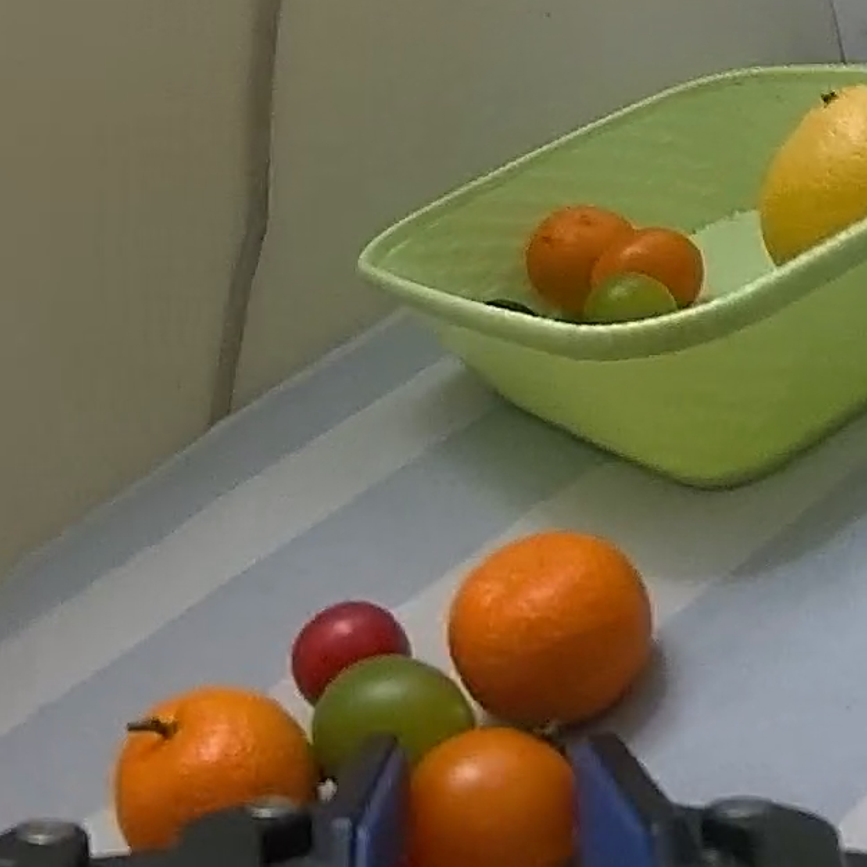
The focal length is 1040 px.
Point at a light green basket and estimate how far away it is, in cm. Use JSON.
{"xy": [717, 391], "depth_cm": 21.6}
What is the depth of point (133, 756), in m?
0.183
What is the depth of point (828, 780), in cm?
16.8
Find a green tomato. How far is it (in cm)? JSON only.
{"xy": [401, 698], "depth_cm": 18.6}
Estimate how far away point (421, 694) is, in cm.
18.7
